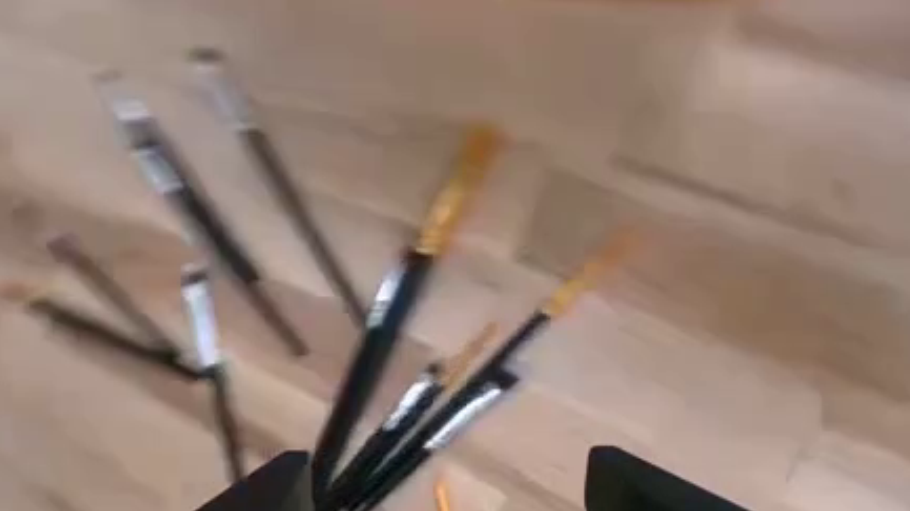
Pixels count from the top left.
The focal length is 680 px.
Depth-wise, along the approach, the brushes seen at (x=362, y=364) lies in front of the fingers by 17.9 cm.
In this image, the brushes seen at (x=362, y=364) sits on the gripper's left.
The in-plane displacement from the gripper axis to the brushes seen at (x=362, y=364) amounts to 2.6 cm left and 5.2 cm down.
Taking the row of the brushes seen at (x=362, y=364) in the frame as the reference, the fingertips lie below it.
